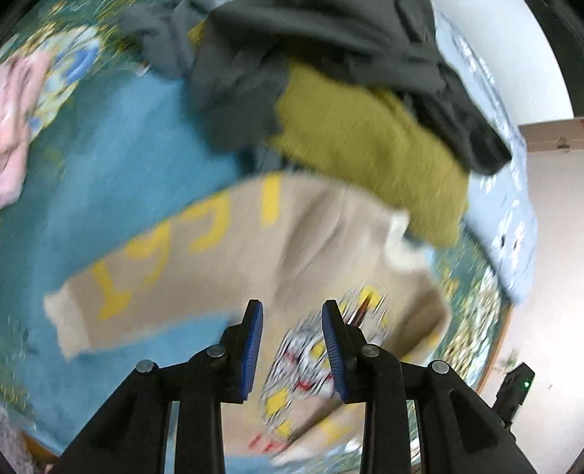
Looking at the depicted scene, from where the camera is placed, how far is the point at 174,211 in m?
0.213

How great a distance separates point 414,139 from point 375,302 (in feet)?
0.690

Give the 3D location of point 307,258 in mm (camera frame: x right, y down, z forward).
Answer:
(15, 20, 225)

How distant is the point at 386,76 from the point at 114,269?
354 millimetres

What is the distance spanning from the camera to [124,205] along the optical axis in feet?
0.626

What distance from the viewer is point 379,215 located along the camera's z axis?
0.240 meters

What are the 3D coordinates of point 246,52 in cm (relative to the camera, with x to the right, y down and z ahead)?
(-4.8, -19.9, 19.5)

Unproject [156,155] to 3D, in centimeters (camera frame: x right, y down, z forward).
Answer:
(-13.8, -8.5, 20.3)

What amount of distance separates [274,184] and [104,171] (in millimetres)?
179

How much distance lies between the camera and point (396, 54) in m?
0.186

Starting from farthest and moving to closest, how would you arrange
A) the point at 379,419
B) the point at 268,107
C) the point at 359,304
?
the point at 359,304 > the point at 268,107 > the point at 379,419

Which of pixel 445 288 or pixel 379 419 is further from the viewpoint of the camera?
pixel 445 288

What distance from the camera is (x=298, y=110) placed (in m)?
0.220

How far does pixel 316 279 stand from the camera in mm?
236

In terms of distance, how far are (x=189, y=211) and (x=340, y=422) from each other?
33.3cm

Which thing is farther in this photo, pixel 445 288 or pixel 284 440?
pixel 445 288

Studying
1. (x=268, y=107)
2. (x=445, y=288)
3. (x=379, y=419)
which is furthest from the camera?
(x=445, y=288)

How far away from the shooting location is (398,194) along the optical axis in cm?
25.2

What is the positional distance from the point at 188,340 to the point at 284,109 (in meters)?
0.256

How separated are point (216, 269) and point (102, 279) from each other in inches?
4.81

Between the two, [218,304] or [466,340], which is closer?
[218,304]

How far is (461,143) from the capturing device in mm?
248

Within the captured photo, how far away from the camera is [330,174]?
24.5cm
